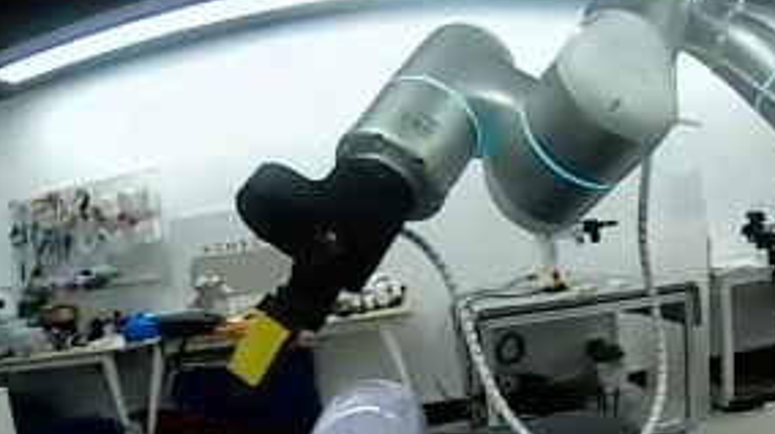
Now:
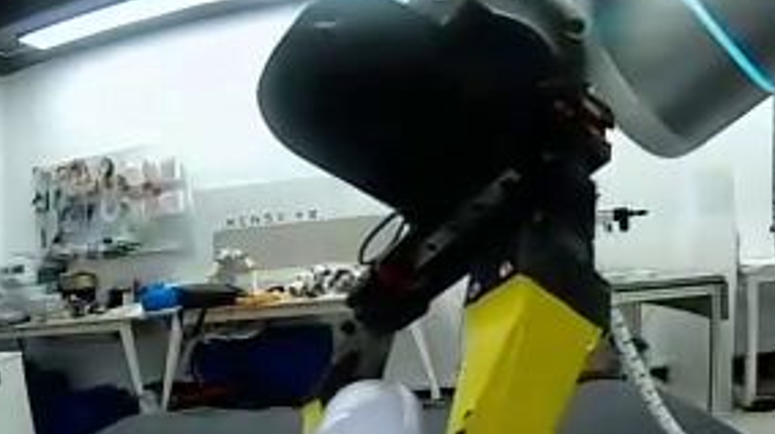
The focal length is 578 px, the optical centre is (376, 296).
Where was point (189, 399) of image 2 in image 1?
[173, 426]
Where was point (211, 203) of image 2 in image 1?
[186, 231]
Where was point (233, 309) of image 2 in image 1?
[213, 337]
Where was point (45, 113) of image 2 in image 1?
[18, 146]
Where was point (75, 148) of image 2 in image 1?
[49, 180]
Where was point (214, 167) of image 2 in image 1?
[187, 195]
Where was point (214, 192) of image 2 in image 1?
[188, 220]
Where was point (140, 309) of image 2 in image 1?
[122, 340]
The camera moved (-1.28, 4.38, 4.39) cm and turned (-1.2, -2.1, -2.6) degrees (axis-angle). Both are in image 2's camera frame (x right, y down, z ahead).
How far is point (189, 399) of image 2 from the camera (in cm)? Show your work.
In image 1: (173, 426)
Lens distortion: too large to triangulate
Estimated depth: about 265.9 cm
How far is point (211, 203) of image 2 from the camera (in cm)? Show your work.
In image 1: (186, 231)
Lens distortion: too large to triangulate
Estimated depth: about 315.9 cm
